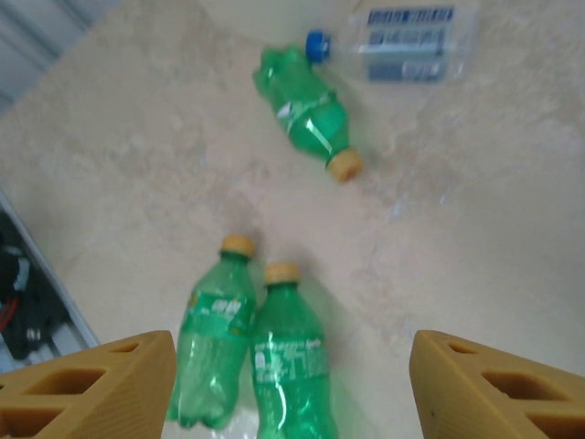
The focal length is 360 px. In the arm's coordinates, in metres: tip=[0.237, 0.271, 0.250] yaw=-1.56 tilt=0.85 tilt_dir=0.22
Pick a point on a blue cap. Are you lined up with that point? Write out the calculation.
Blue cap: pixel (317, 46)
Where the gripper would land if lowered vertically: (357, 351)
Gap right in the image ≈ -0.020 m
Gap up in the image ≈ 0.298 m
Image right, in the arm's axes = (cos(yaw), sin(yaw)) = (cos(-1.56), sin(-1.56)) = (0.011, -1.000)
Image up, in the arm's axes = (-sin(yaw), cos(yaw)) = (1.000, 0.011)
Move = gap right * image right + gap up * image up = -0.020 * (0.011, -1.000) + 0.298 * (1.000, 0.011) = (0.298, 0.023) m
New position = tip + move = (0.237, 0.271) + (0.298, 0.023) = (0.535, 0.294) m
Distance to move = sqrt(0.298^2 + 0.023^2) = 0.299 m
Lined up (within 0.02 m)? 0.299 >= 0.02, so no
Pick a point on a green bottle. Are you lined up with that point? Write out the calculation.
Green bottle: pixel (307, 109)
Where the gripper would land if lowered vertically: (357, 351)
Gap right in the image ≈ -0.028 m
Gap up in the image ≈ 0.206 m
Image right, in the arm's axes = (cos(yaw), sin(yaw)) = (cos(-1.56), sin(-1.56)) = (0.011, -1.000)
Image up, in the arm's axes = (-sin(yaw), cos(yaw)) = (1.000, 0.011)
Move = gap right * image right + gap up * image up = -0.028 * (0.011, -1.000) + 0.206 * (1.000, 0.011) = (0.206, 0.030) m
New position = tip + move = (0.237, 0.271) + (0.206, 0.030) = (0.443, 0.301) m
Distance to move = sqrt(0.206^2 + 0.030^2) = 0.208 m
Lined up (within 0.02 m)? 0.208 >= 0.02, so no
